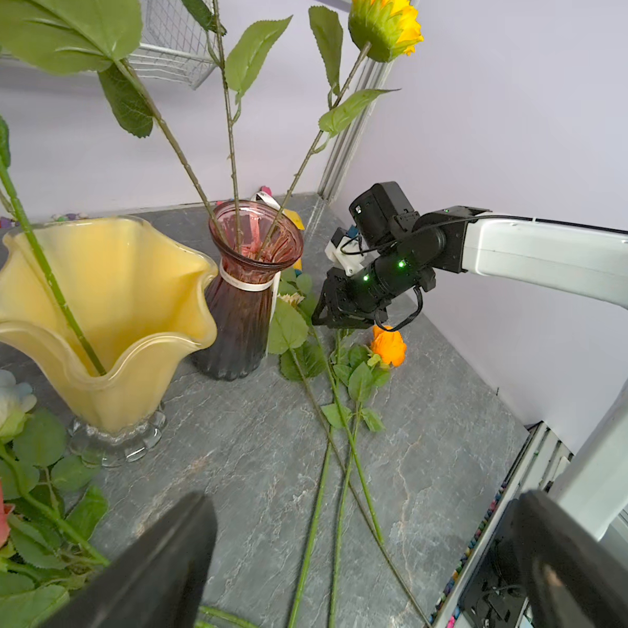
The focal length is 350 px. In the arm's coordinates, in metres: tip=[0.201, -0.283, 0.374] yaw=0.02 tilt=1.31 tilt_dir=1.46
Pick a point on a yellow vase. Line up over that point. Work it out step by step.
Yellow vase: at (132, 280)
Where the gripper would land: below the image
Error right in the image ≈ -0.140 m
Error up in the image ≈ 0.208 m
Image right, in the arm's axes = (cos(yaw), sin(yaw)) = (cos(0.02), sin(0.02)) = (1.000, 0.020)
Image up, in the arm's axes = (-sin(yaw), cos(yaw)) = (-0.020, 1.000)
Move = error right × image right + error up × image up = -0.140 × (1.000, 0.020) + 0.208 × (-0.020, 1.000) = (-0.144, 0.205) m
Goal = tip + move = (0.201, -0.283) + (-0.144, 0.205) = (0.057, -0.078) m
Distance to move = √((-0.144)² + 0.205²) = 0.251 m
Lined up already (within 0.02 m)? 0.251 ≥ 0.02, so no
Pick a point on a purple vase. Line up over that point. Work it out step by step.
Purple vase: at (240, 295)
Where the gripper would land: below the image
Error right in the image ≈ -0.052 m
Error up in the image ≈ 0.263 m
Image right, in the arm's axes = (cos(yaw), sin(yaw)) = (cos(0.02), sin(0.02)) = (1.000, 0.020)
Image up, in the arm's axes = (-sin(yaw), cos(yaw)) = (-0.020, 1.000)
Move = error right × image right + error up × image up = -0.052 × (1.000, 0.020) + 0.263 × (-0.020, 1.000) = (-0.057, 0.262) m
Goal = tip + move = (0.201, -0.283) + (-0.057, 0.262) = (0.144, -0.021) m
Distance to move = √((-0.057)² + 0.262²) = 0.268 m
Lined up already (within 0.02 m)? 0.268 ≥ 0.02, so no
